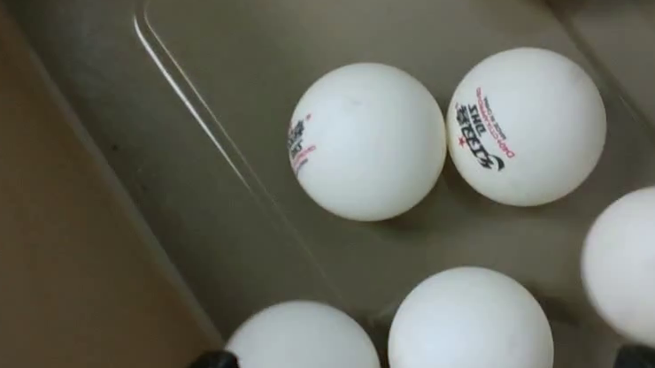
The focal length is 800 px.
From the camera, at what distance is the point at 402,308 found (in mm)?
201

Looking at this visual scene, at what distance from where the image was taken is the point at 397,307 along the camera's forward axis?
0.716 ft

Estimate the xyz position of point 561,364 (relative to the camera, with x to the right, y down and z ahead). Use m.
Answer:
(0.063, 0.049, 0.211)

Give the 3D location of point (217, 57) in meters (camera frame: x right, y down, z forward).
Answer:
(-0.031, -0.036, 0.235)

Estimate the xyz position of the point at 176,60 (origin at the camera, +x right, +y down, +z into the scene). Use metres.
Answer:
(-0.043, -0.035, 0.236)

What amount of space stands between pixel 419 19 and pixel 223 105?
0.200 ft

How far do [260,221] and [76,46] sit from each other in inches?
2.91

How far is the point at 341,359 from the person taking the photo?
191mm

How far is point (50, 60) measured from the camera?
0.239 meters

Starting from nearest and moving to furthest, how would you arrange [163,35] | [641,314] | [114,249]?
[641,314], [114,249], [163,35]

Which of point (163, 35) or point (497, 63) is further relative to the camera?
point (163, 35)

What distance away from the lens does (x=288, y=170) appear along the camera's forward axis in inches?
8.97

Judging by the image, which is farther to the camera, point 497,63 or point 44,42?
point 44,42

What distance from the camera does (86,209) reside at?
0.211m

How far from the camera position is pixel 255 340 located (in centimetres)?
19.7

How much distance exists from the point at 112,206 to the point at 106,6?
6.0 cm

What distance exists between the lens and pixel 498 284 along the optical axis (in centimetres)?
19.6

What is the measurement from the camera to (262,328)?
199 mm

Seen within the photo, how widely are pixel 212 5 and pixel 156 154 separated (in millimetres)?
46

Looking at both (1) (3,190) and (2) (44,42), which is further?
(2) (44,42)

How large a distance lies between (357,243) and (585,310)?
0.065 meters

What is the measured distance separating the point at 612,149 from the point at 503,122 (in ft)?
0.156

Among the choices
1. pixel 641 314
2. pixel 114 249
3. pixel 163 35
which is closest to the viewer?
pixel 641 314
